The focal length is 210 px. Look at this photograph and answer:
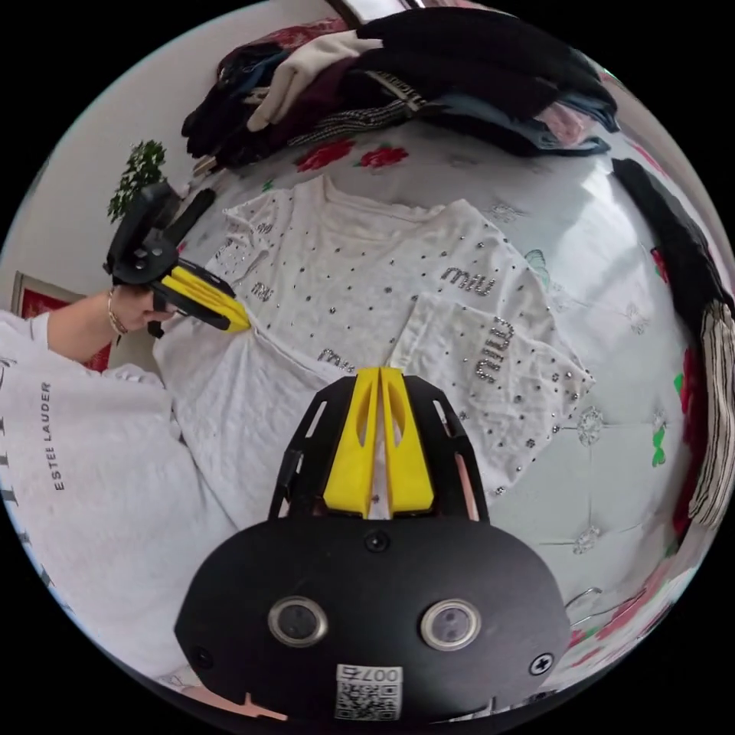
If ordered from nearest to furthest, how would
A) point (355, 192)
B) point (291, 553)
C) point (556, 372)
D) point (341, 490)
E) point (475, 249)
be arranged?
point (291, 553)
point (341, 490)
point (556, 372)
point (475, 249)
point (355, 192)

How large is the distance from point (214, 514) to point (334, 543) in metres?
0.32

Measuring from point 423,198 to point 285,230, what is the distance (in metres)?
0.20

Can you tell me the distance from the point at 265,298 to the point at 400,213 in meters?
0.20

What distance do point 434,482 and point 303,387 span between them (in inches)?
6.59

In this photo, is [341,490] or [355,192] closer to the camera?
[341,490]

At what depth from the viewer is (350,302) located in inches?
8.04

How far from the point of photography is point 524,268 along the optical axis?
0.16 metres

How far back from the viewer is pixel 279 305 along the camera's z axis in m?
0.23

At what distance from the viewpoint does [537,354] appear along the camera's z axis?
143mm

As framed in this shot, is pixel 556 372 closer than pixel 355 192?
Yes

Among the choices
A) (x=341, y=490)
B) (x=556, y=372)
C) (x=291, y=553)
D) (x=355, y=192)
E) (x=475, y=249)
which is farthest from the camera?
(x=355, y=192)

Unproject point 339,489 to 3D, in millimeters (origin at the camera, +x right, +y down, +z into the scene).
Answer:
(-9, 36, 62)

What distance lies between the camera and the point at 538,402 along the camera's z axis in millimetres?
139

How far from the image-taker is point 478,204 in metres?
0.18

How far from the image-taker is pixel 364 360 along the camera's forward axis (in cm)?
19.0

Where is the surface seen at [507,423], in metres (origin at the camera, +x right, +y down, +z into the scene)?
(0.109, 0.038, 0.145)

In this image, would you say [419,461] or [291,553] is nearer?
[291,553]

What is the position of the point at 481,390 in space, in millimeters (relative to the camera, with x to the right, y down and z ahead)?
(88, 11, 155)

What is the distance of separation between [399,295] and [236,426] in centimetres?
23.8

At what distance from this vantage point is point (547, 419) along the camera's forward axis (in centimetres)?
13.4

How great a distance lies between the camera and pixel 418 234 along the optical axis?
0.630 feet

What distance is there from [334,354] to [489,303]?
0.481ft
